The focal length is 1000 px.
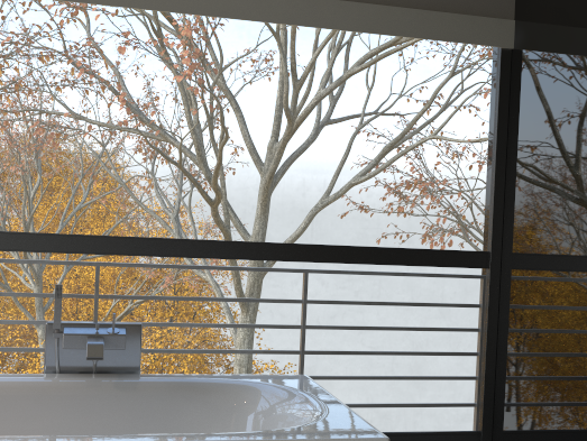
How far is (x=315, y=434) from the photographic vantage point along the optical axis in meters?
3.24

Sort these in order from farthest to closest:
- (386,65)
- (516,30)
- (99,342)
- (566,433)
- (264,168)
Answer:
(264,168) > (386,65) > (516,30) > (566,433) > (99,342)

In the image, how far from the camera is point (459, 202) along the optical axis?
7368 millimetres

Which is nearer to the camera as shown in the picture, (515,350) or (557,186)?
(557,186)

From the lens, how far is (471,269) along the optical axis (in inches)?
288

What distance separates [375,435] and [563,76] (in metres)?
2.24

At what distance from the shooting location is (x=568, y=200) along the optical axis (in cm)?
456

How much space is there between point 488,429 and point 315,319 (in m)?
1.83

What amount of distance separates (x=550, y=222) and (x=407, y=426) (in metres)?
2.75

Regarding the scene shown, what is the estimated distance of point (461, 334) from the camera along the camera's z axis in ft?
23.8

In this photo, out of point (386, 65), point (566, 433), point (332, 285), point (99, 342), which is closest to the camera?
point (99, 342)

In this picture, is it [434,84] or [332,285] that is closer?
[332,285]

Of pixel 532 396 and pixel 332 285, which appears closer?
pixel 532 396

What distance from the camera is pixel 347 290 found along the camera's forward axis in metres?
6.93

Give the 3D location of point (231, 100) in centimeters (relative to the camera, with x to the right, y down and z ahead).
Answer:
(-111, -220, 1851)

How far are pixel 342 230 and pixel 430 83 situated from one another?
1440mm

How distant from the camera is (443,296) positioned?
23.6ft

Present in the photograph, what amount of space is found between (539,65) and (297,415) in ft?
7.45

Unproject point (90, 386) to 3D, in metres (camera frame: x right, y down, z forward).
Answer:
(-0.83, 0.68, 4.18)

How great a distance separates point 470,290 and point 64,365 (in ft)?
12.1

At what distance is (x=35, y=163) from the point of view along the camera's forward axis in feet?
121

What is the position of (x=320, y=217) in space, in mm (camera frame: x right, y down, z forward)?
(191, -23, 6942)

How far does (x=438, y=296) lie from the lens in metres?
7.17
